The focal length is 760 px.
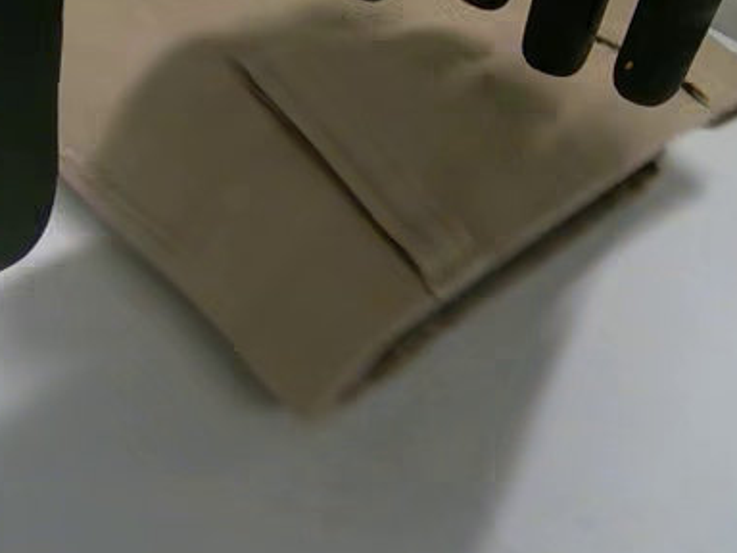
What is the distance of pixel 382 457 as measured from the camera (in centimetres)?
26.3

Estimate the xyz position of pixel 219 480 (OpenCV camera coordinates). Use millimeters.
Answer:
(-47, 64, 247)

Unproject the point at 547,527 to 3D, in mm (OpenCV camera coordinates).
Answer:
(60, 84, 264)

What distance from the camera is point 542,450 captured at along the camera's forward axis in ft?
0.920

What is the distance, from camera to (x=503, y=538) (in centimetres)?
25.8

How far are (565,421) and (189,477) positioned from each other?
0.138 m

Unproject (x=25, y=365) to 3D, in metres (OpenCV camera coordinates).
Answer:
(-0.113, 0.029, 0.252)

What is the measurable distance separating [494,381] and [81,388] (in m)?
0.147

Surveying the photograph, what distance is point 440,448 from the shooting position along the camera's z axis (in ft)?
0.887

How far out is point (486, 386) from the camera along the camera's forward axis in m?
0.290

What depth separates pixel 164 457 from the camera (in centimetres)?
24.6

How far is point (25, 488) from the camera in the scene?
23.0 cm

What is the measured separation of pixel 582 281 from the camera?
0.337 meters

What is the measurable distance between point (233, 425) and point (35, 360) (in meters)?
0.069

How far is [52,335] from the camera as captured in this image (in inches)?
10.25
